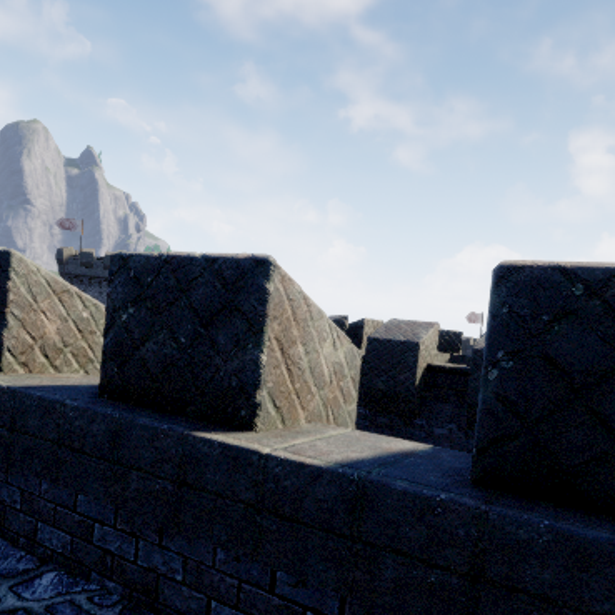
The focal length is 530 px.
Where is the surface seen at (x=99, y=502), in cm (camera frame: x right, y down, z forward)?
(-122, 116, 315)

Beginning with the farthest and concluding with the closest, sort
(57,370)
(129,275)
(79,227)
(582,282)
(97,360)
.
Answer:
(79,227)
(97,360)
(57,370)
(129,275)
(582,282)

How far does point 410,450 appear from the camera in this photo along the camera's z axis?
9.26 ft

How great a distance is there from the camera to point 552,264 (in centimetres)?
218

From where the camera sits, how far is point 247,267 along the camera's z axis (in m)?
3.03

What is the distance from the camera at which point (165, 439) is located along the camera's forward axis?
9.45ft

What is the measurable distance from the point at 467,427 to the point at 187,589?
974 centimetres

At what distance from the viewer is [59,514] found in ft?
11.0

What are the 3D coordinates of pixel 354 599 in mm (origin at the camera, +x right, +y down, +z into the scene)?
(204, 1261, 2203)

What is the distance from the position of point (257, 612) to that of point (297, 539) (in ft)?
1.49

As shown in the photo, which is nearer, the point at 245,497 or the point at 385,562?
the point at 385,562

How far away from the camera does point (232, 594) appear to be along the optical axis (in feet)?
8.42

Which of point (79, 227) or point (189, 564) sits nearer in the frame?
point (189, 564)

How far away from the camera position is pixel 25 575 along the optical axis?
10.4ft

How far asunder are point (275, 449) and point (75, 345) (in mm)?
2891

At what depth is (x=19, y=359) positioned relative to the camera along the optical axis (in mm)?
4388

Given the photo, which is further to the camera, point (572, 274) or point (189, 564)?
point (189, 564)

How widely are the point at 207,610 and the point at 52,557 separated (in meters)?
1.30

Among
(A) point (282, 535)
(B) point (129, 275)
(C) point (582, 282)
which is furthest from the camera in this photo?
(B) point (129, 275)

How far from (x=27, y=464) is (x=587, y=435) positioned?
132 inches

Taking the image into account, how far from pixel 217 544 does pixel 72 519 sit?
1177 mm

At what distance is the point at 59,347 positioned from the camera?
15.3 feet

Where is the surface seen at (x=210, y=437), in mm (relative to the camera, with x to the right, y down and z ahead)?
(-490, 679, 2731)
